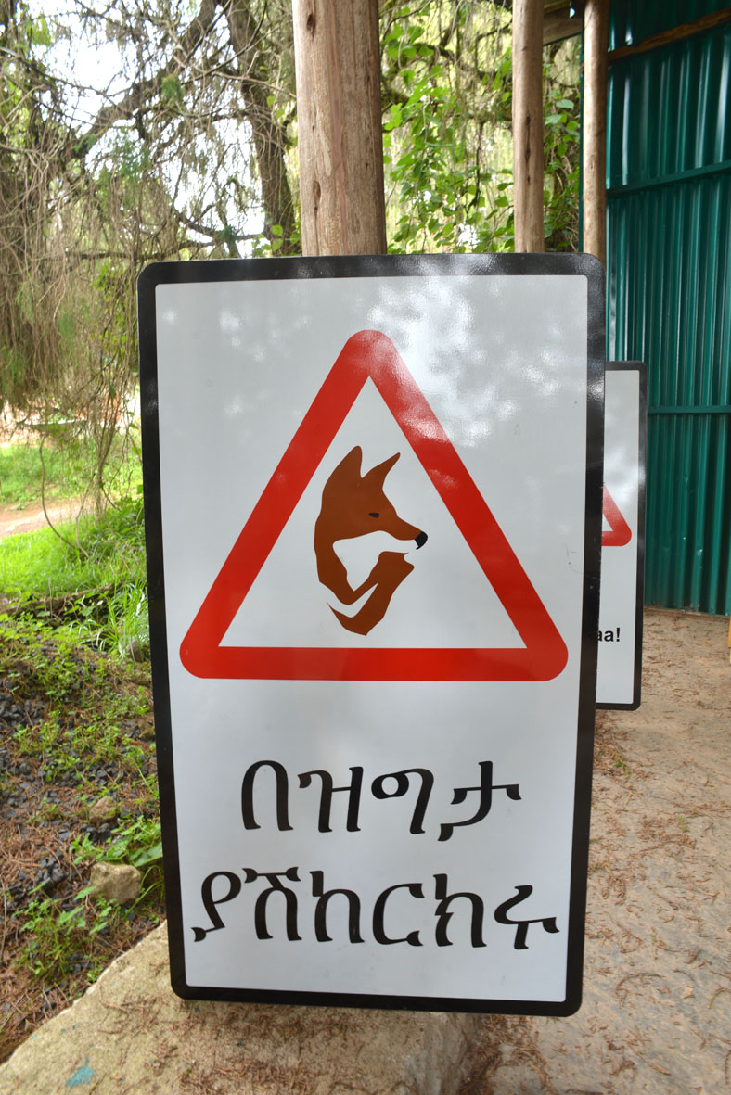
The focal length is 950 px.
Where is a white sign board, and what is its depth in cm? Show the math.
Location: (375, 622)
Edge pixels: (369, 261), (380, 1005)
Size in the image = √((380 - 369)² + (1005 - 261)²) = 744 px
Real size ≈ 100.0 cm
Depth = focal length · real size / size in the image = 950 · 100.0 / 744 = 127.7 cm
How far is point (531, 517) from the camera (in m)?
1.258
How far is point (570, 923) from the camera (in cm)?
132.1
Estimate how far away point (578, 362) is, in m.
1.241
